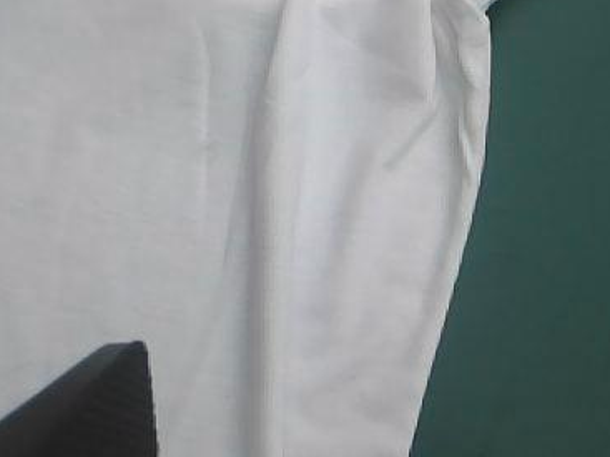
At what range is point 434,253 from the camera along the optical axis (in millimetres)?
371

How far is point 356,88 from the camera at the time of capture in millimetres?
388

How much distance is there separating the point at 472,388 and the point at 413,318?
39 millimetres

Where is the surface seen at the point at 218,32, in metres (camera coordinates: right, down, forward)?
(-0.042, -0.095, 0.398)

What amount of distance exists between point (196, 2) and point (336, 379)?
192mm

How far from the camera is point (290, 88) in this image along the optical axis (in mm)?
389

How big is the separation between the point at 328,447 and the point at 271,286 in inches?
2.86

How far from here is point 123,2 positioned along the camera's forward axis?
0.40 meters

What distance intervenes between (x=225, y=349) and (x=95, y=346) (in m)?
0.05

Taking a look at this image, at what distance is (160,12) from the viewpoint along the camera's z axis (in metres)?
0.40

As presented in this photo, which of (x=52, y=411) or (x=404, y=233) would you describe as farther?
(x=404, y=233)

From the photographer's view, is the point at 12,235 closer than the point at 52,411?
No

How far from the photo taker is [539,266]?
36.9cm

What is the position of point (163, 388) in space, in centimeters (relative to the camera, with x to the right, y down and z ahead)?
(-5.9, 6.7, 36.0)

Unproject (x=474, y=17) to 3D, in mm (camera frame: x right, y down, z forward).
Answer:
(80, -100, 380)

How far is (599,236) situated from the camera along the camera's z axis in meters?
0.37

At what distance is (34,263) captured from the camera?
37.3cm

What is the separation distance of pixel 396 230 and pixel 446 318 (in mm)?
46

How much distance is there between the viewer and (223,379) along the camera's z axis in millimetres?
360

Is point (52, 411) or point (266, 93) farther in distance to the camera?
point (266, 93)

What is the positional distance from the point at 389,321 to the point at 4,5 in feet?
0.77
